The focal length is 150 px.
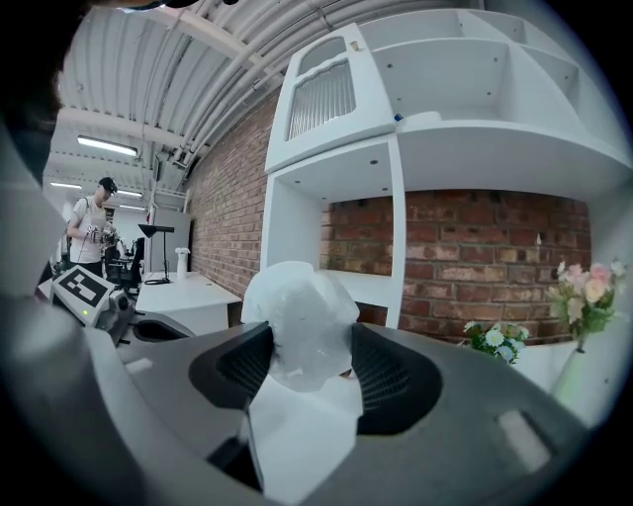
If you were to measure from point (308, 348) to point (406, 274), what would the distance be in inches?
18.01

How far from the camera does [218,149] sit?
149.6 cm

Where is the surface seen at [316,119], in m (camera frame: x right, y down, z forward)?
(0.003, -0.280, 0.258)

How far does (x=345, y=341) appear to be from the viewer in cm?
9.1

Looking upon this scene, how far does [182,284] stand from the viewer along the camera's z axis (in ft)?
3.227

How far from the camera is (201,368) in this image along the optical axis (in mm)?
36

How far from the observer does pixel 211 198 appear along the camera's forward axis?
1397mm

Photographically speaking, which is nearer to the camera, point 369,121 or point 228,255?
point 369,121

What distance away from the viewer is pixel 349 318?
0.305 ft

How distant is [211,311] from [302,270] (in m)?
0.914

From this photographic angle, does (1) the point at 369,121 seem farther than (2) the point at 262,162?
No

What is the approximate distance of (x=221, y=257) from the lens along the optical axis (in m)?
1.145

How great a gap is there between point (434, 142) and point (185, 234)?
2392mm

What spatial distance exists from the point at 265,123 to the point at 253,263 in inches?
42.14

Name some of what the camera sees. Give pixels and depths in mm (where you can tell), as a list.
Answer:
- person [94,232]
- pack [299,321]: 85 mm

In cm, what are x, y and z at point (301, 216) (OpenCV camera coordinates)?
(-3.8, -9.6, 42.0)

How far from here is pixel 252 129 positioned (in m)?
1.025
